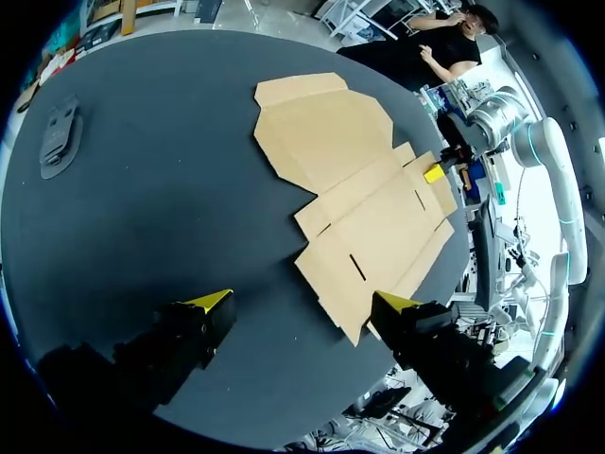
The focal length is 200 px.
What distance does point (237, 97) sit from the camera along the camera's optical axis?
212mm

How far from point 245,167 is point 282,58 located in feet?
0.796

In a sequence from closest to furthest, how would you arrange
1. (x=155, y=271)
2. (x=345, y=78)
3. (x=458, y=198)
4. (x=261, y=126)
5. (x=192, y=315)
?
(x=192, y=315), (x=155, y=271), (x=261, y=126), (x=345, y=78), (x=458, y=198)

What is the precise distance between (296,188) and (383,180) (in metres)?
0.152

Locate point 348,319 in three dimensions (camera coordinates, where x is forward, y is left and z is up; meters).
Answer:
(0.223, -0.055, -0.121)

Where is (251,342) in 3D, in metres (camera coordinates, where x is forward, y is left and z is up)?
(0.172, 0.053, -0.123)

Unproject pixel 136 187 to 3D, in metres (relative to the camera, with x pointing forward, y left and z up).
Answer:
(0.141, 0.163, 0.033)

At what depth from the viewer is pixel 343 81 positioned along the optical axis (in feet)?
1.065

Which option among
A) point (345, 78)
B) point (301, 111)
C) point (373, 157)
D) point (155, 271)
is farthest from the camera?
point (345, 78)

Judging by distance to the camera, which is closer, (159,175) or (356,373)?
(159,175)

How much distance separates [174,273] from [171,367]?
0.134 meters

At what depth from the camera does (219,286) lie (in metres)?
0.169

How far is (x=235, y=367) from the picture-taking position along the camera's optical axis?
15.7 cm

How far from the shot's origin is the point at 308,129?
0.826ft

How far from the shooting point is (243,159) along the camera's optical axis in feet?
0.668

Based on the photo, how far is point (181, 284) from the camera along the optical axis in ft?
0.497

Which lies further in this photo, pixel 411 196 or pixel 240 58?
pixel 411 196

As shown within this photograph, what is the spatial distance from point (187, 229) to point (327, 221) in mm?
156

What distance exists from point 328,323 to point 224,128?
0.853 feet

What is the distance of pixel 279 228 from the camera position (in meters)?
0.211

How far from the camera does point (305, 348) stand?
0.651 feet

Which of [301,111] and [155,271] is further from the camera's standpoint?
[301,111]

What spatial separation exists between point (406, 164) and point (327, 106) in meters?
0.179
